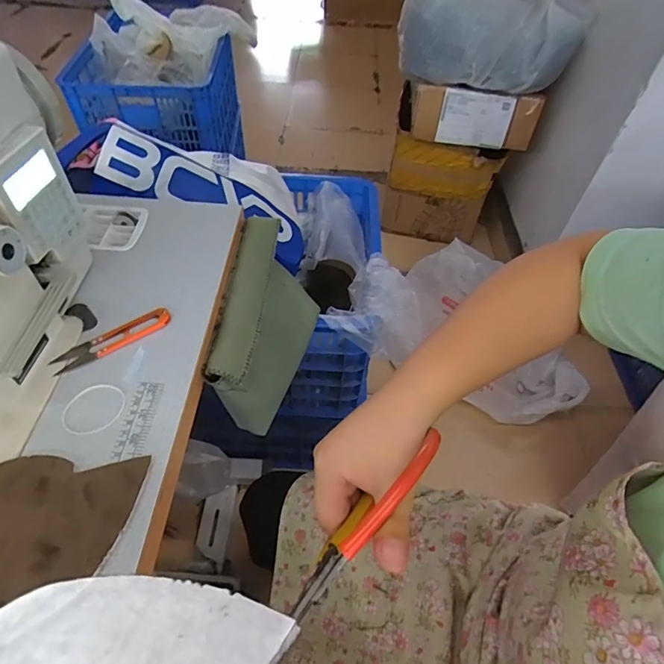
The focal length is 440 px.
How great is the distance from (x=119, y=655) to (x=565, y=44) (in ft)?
5.338

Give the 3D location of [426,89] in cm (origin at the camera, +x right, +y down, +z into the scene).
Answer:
(28.7, -73.6, 133.4)

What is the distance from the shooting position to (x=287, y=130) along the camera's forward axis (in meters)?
2.235

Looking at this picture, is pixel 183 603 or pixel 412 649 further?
pixel 412 649

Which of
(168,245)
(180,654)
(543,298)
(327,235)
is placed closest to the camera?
(180,654)

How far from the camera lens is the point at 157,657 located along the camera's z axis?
8.01 inches

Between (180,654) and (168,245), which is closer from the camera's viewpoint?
(180,654)

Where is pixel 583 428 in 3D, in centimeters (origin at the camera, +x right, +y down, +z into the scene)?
(75.2, 28.9, 131.4)

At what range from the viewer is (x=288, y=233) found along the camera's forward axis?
2.508ft

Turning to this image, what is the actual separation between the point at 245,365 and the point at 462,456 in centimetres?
98.1

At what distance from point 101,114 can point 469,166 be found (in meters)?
1.153

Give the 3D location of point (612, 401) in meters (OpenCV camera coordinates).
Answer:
(0.852, 0.212, 1.332)

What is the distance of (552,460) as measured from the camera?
4.316ft

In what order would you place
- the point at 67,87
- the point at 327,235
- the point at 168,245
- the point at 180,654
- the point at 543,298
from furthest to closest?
the point at 67,87 → the point at 327,235 → the point at 168,245 → the point at 543,298 → the point at 180,654

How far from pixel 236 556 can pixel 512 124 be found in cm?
147.2

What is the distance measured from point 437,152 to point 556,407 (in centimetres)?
89.3

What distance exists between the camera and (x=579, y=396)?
1204 millimetres

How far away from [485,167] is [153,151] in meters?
1.199

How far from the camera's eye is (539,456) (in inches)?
51.12

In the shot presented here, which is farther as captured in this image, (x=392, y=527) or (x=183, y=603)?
(x=392, y=527)

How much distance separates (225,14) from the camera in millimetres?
1422

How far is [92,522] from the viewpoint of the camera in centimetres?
33.5

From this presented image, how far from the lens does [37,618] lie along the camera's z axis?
201 millimetres
